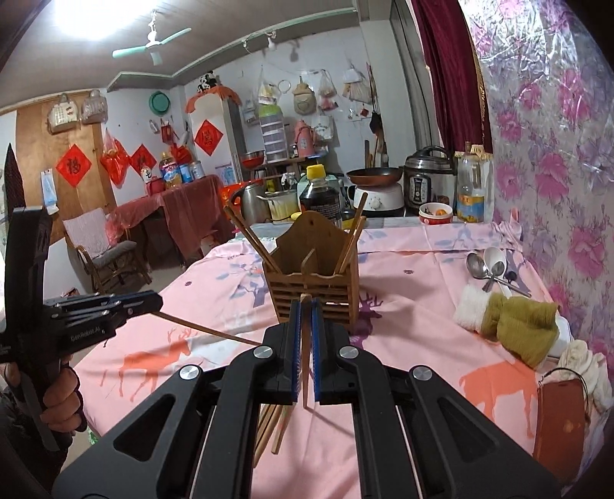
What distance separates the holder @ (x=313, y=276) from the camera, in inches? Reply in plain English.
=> Relative to the camera, the holder @ (x=313, y=276) sits at a depth of 14.1 in.
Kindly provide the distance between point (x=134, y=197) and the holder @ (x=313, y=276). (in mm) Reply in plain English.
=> In the real scene, point (x=134, y=197) and the holder @ (x=313, y=276) are separated by 2802 mm, point to point.
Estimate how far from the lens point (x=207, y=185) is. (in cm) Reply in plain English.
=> Looking through the camera, point (x=207, y=185) is about 210.9 cm away.
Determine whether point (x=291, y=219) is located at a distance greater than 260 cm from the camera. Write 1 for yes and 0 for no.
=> 0
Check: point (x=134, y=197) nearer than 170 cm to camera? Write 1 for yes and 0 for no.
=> 0
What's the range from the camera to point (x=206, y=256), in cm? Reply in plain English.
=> Point (x=206, y=256) appears at a camera distance of 80.0 cm.
